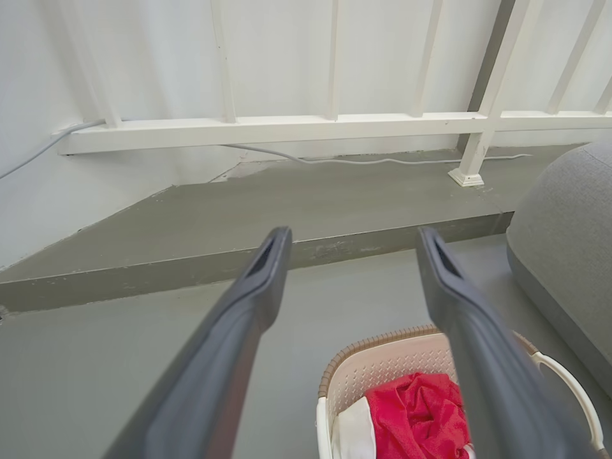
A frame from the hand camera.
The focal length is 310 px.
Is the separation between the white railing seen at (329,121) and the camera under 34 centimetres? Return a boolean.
False

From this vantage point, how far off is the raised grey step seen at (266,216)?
I'd estimate 67.1 centimetres.

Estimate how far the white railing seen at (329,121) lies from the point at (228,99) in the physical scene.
The distance is about 18.8 centimetres.

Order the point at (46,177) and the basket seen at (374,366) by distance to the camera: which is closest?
The basket seen at (374,366) is nearer the lens.

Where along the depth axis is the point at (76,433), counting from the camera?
43.4 centimetres or so.

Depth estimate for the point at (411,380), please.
Around 40.0 centimetres.

